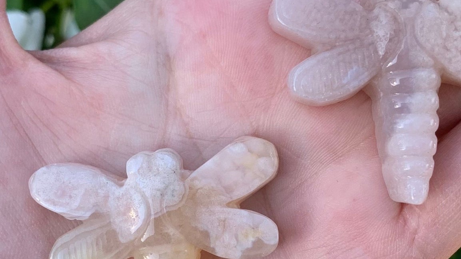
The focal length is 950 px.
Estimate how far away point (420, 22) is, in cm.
21.6
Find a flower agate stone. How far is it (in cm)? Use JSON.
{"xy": [406, 56], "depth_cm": 21.7}
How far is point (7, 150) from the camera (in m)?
0.213
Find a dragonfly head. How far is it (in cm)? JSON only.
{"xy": [158, 179], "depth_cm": 20.8}
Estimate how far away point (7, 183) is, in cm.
21.2
